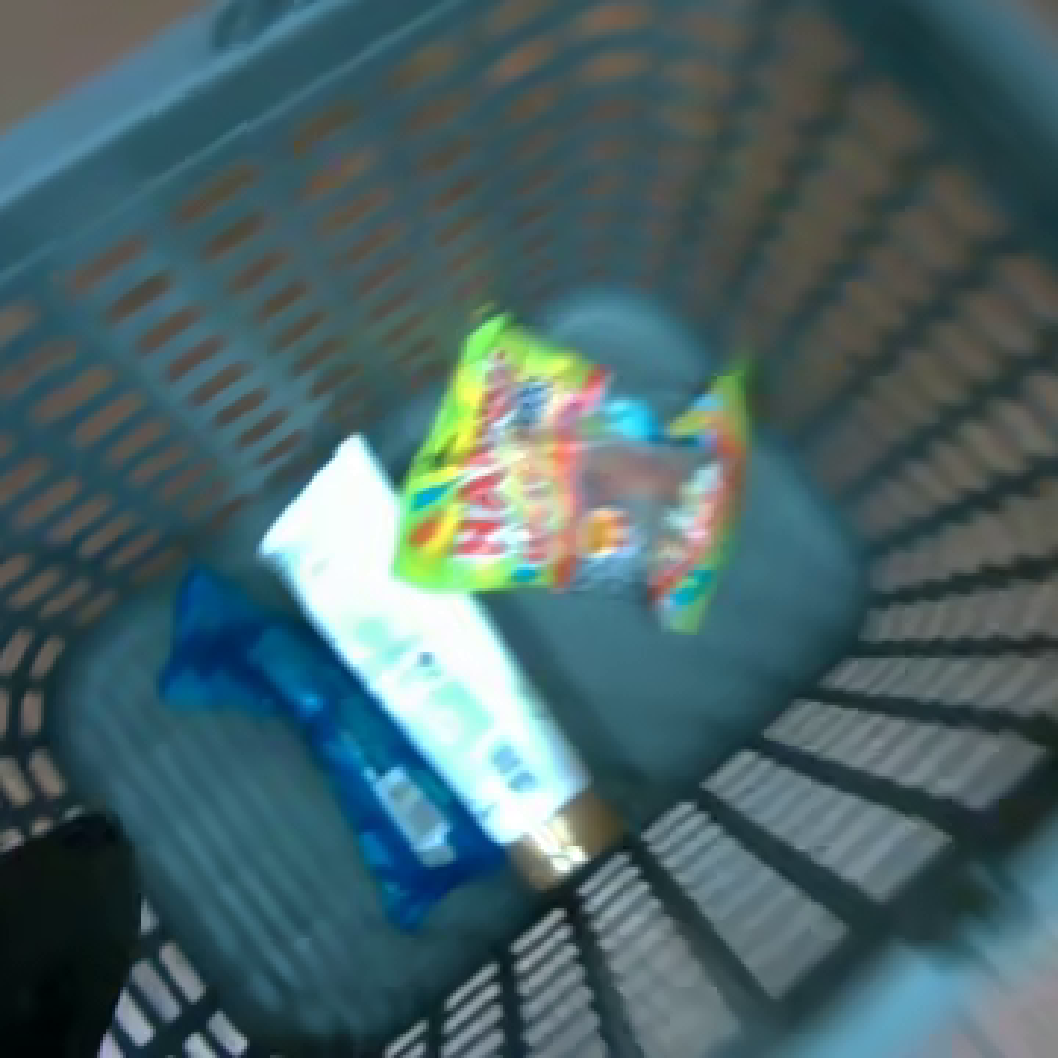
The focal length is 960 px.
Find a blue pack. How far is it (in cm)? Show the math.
Pixel: (318, 747)
Edges: (175, 602), (463, 884)
Span in pixels = sqrt((463 - 175)^2 + (884 - 602)^2) = 403 px
Real span ≈ 17.9 cm
Distance = focal length * real span / span in pixels = 960 * 17.9 / 403 = 42.6 cm
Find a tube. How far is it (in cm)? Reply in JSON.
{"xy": [418, 662], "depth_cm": 41.6}
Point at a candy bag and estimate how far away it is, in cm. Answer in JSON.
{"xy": [562, 468], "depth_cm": 43.5}
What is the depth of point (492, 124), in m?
0.33
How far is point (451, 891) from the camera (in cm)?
43.2
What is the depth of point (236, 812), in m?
0.43
